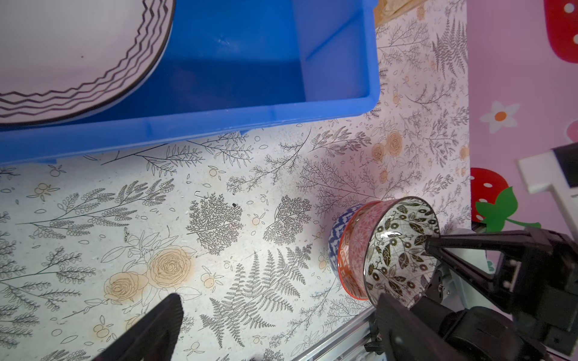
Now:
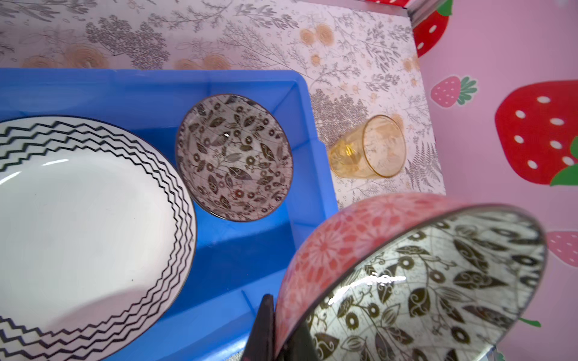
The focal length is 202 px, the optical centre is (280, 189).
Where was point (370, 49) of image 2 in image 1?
out of view
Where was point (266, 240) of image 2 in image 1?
[271, 75]
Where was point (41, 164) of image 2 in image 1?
out of view
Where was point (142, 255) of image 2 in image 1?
[94, 25]
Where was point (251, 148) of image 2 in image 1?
out of view
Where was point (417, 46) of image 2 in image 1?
out of view
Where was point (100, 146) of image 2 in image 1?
out of view
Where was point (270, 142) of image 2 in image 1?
out of view
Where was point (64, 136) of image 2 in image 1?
out of view
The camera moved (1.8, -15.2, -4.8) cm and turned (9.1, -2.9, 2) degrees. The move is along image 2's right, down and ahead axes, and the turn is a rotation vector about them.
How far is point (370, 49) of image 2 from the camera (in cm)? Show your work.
In image 1: out of view, so can't triangulate
Depth: about 41.4 cm
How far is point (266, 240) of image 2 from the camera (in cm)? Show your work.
In image 1: (271, 75)
Lens distortion: small, but non-square pixels can throw off triangulation
Depth: about 29.5 cm
